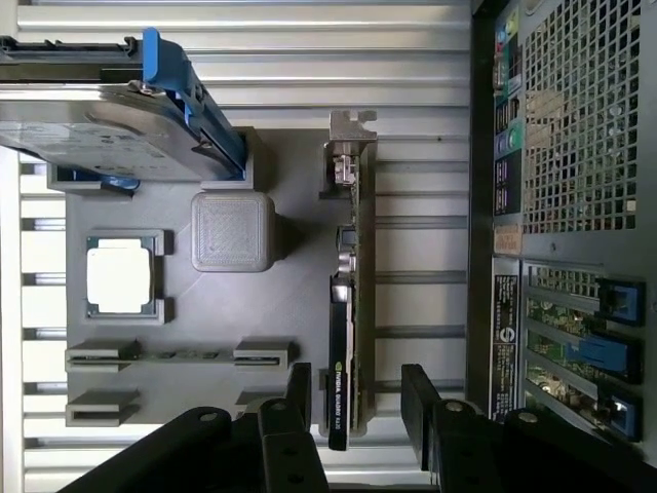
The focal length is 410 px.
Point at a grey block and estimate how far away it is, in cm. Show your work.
Pixel: (97, 408)
Opposite edges: (101, 391), (101, 426)
Size in the image = 426 - 391 = 35 px
Real size ~ 2.4 cm
Depth = focal length * real size / size in the image = 410 * 2.4 / 35 = 28.1 cm
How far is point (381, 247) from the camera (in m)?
0.290
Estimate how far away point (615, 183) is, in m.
0.154
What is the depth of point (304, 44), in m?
0.288
